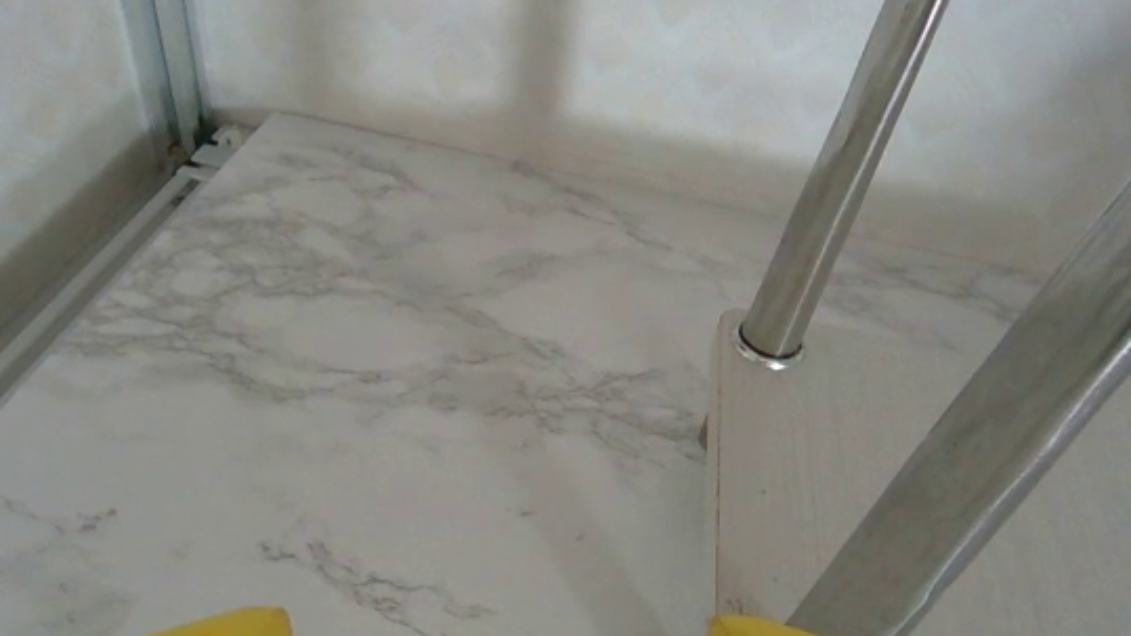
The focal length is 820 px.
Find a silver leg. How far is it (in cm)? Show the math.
Position in the image: (813, 223)
Opposite edges: (839, 111), (891, 134)
Apparent size = sqrt((891 - 839)**2 + (134 - 111)**2) = 57 px
True size ~ 1.9 cm
Depth = focal length * true size / apparent size = 820 * 1.9 / 57 = 27.3 cm
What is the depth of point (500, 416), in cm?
39.4
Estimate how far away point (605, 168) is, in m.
0.543
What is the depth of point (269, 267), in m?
0.456
